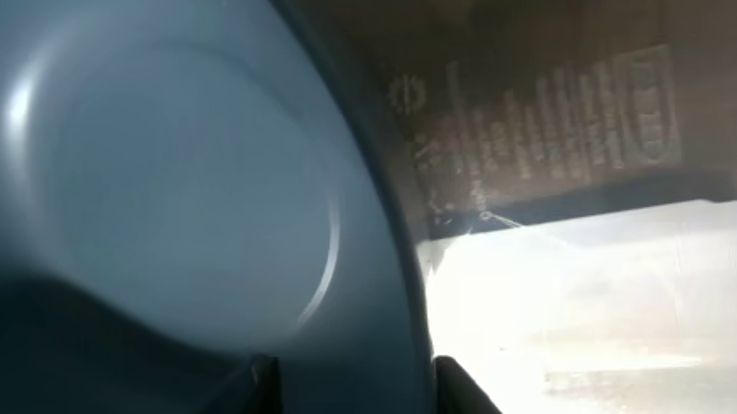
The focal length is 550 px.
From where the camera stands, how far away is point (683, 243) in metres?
0.13

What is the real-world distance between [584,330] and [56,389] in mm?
157

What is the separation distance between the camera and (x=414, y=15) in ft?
0.42

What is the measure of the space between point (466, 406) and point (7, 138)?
0.541 ft

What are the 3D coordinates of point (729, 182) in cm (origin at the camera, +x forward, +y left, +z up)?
(12.2, -7.9, 0.5)

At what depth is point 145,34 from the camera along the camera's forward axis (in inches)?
5.83

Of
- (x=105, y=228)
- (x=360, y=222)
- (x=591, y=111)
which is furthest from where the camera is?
(x=105, y=228)

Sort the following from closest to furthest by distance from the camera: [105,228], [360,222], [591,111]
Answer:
[591,111] → [360,222] → [105,228]

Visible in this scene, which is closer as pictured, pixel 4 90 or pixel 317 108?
pixel 317 108

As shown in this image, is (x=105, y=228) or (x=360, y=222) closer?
(x=360, y=222)

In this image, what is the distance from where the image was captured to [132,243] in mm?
171

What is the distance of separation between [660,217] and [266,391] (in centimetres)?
9.7

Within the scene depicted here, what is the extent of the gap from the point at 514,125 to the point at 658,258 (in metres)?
0.05

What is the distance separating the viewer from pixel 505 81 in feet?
0.42

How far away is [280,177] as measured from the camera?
15.0cm

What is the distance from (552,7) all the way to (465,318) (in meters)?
0.08

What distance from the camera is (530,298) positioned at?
0.466 feet

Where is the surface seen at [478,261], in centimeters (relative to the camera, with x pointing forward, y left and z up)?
(14.3, -2.8, -1.4)

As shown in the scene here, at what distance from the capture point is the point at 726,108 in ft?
0.39

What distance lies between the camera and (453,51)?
0.424 ft

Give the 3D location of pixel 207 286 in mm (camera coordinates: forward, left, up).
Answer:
(167, 50, -25)

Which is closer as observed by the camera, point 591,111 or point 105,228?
point 591,111

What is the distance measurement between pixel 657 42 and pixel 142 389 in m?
0.17
